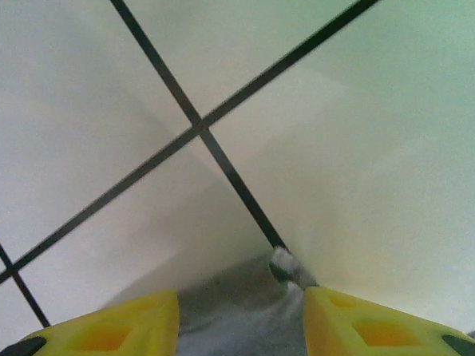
[request] I need the approach-axis distance from the fingertips to the grey cloth seen at (242, 329).
[reply] 0.7cm.
[request] From the gripper's perspective, how far above or below its aim is the grey cloth seen at (242, 329)?
[reply] Down by 1.9cm.
